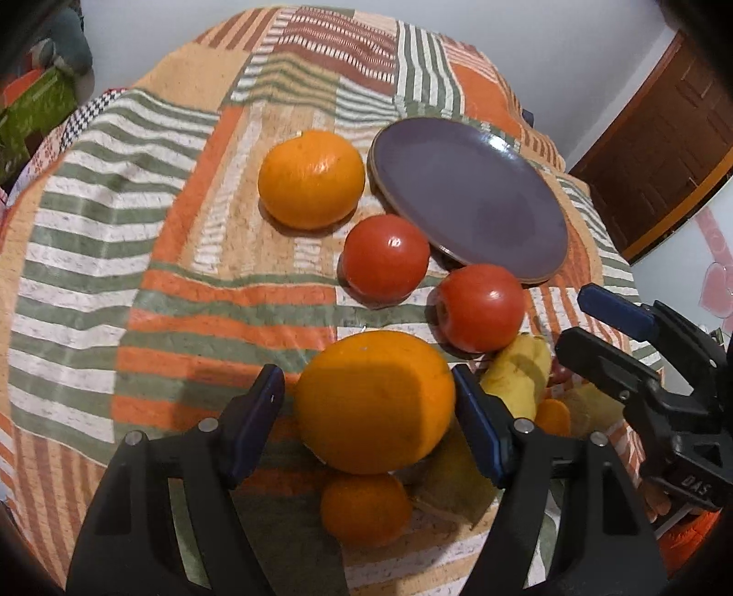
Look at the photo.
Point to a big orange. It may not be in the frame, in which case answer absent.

x=374, y=401

